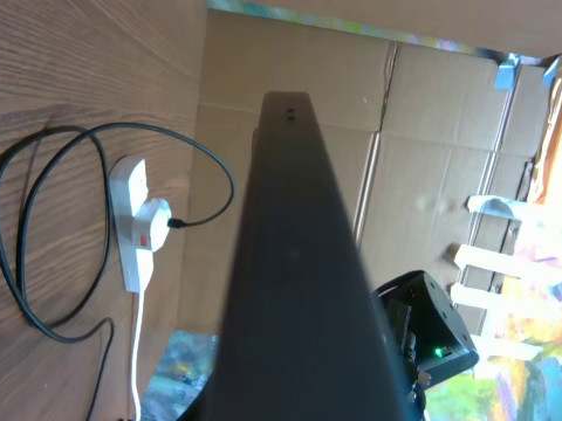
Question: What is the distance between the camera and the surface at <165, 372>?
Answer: 1063 mm.

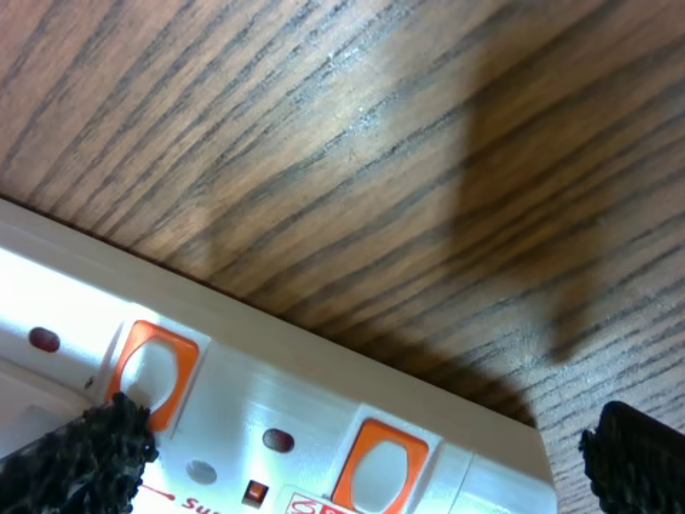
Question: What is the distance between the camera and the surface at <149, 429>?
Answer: 103 mm.

